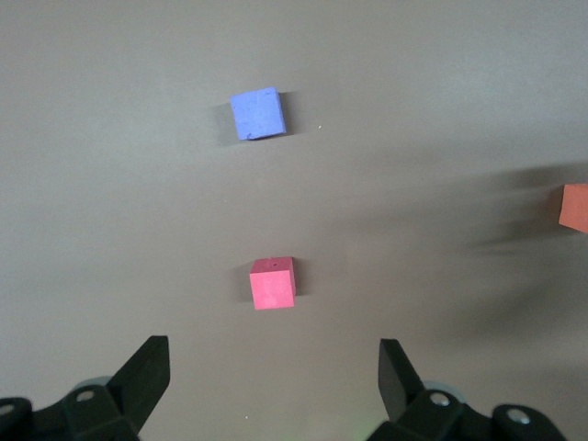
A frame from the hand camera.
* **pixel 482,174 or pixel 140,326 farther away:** pixel 140,326
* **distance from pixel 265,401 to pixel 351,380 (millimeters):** 162
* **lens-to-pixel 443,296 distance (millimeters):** 586
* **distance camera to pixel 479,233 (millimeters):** 559
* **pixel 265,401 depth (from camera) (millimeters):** 646
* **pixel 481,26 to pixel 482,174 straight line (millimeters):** 206
